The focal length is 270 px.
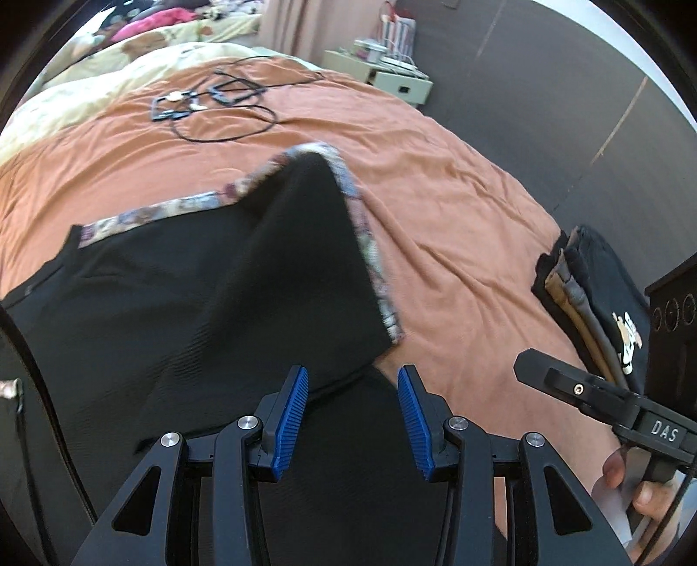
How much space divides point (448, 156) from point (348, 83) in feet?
1.120

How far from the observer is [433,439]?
70 millimetres

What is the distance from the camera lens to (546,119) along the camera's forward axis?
69.4cm

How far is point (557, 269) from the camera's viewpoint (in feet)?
0.768

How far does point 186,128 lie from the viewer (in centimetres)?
27.7

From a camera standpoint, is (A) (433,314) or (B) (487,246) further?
(B) (487,246)

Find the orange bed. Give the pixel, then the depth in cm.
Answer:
(458, 209), 29.0 cm

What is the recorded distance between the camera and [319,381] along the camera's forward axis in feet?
0.450

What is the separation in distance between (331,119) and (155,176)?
0.260m

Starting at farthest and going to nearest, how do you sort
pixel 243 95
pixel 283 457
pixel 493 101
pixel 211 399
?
pixel 493 101, pixel 243 95, pixel 211 399, pixel 283 457

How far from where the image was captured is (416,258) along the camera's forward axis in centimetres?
23.1

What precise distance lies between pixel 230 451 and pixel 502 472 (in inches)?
3.21

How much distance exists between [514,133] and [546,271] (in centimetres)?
103.2

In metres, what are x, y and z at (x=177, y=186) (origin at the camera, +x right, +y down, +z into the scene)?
(-0.185, -0.124, 0.227)

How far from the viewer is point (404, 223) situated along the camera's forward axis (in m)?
0.252

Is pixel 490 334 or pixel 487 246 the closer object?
pixel 490 334

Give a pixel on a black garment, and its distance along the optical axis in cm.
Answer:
(183, 296), 16.1 cm

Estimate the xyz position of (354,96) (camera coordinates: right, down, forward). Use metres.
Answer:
(0.010, -0.409, 0.425)

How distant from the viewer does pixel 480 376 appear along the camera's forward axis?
0.184 meters
